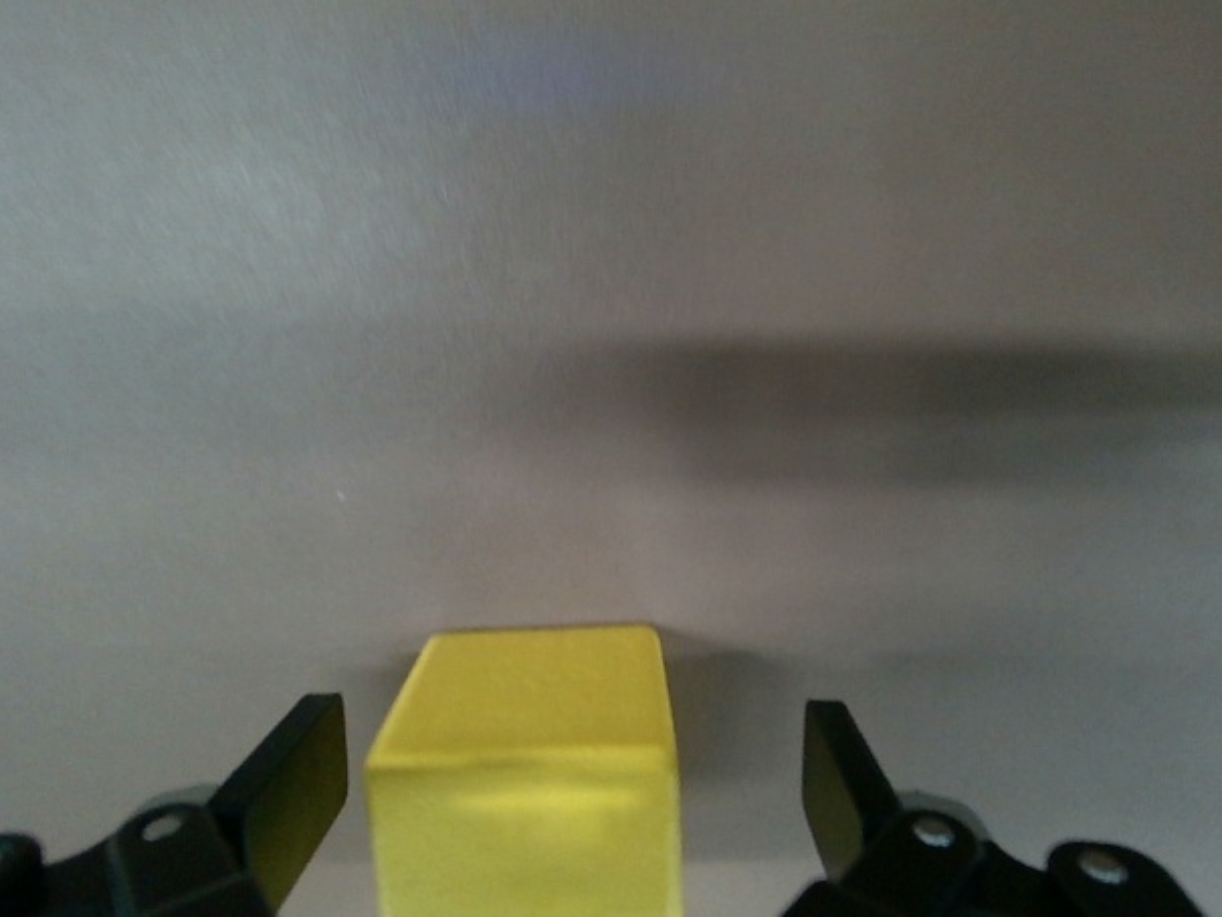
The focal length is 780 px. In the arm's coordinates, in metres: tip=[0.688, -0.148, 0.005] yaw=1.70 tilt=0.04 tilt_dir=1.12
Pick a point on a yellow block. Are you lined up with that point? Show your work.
Yellow block: pixel (522, 760)
Where the gripper would land: (581, 719)
Error right in the picture: about -0.007 m
Error up in the picture: about 0.014 m, after correcting for the viewing angle (in raw pixels, the point is below the landing spot)
Picture right, in the arm's axes = (cos(yaw), sin(yaw)) = (cos(1.70), sin(1.70)) = (-0.129, 0.992)
Picture up, in the arm's axes = (-sin(yaw), cos(yaw)) = (-0.992, -0.129)
Move = error right * picture right + error up * picture up = -0.007 * (-0.129, 0.992) + 0.014 * (-0.992, -0.129) = (-0.013, -0.009) m
New position = tip + move = (0.688, -0.148) + (-0.013, -0.009) = (0.675, -0.157) m
Distance to move = sqrt((-0.013)^2 + (-0.009)^2) = 0.016 m
Lined up (within 0.02 m)? 0.016 < 0.02, so yes
